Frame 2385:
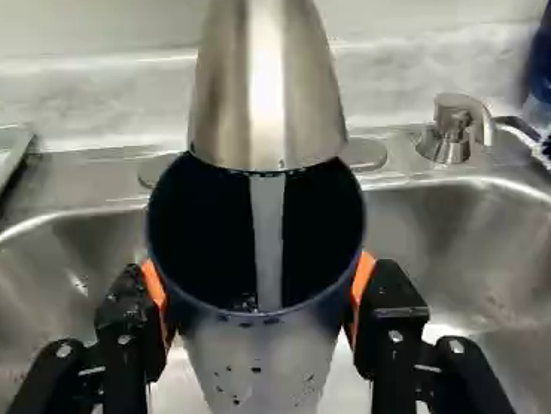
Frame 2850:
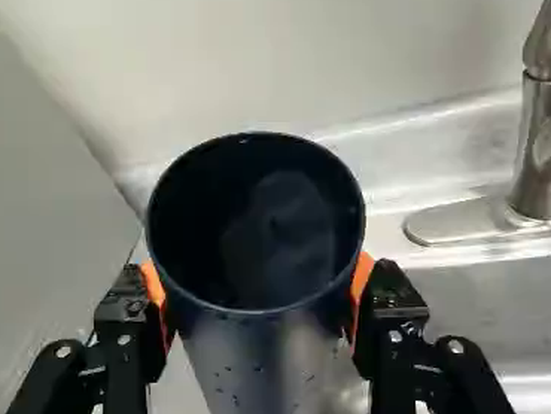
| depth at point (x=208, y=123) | 47 centimetres. |
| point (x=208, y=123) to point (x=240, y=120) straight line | 4 centimetres. |
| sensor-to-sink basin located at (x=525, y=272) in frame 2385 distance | 38 centimetres. |
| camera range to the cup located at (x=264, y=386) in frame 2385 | 13 centimetres. |
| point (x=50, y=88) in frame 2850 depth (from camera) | 45 centimetres. |
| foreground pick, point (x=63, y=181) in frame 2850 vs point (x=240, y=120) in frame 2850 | Point (x=63, y=181) in frame 2850. |
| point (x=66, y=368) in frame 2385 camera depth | 11 centimetres. |
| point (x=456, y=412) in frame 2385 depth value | 12 centimetres. |
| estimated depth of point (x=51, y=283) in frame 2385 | 35 centimetres. |
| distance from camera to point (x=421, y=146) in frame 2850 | 44 centimetres. |
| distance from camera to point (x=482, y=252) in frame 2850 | 37 centimetres. |
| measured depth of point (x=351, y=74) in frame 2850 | 41 centimetres. |
